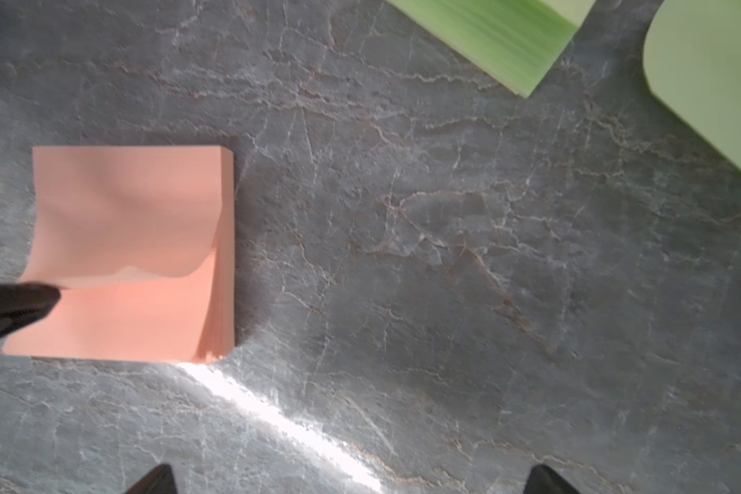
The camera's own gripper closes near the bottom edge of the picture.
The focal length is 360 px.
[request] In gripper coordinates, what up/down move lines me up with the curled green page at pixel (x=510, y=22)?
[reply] up: 10.7 cm
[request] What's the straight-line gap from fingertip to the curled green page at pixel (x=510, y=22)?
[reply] about 14.0 cm
